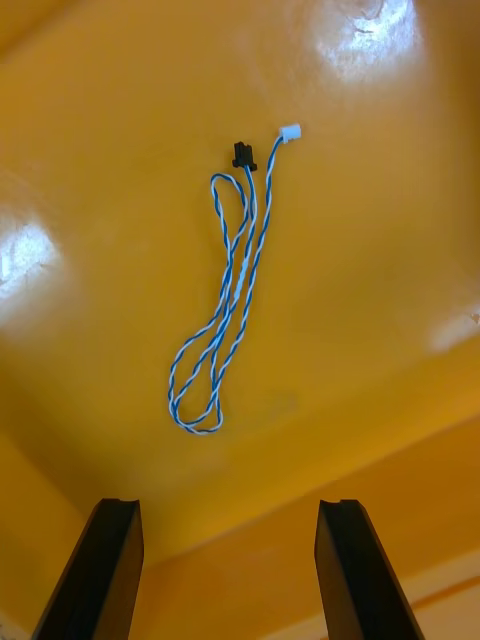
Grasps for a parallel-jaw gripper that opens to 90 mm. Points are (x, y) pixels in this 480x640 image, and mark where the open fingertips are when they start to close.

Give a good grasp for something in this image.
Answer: [[192, 232], [279, 230]]

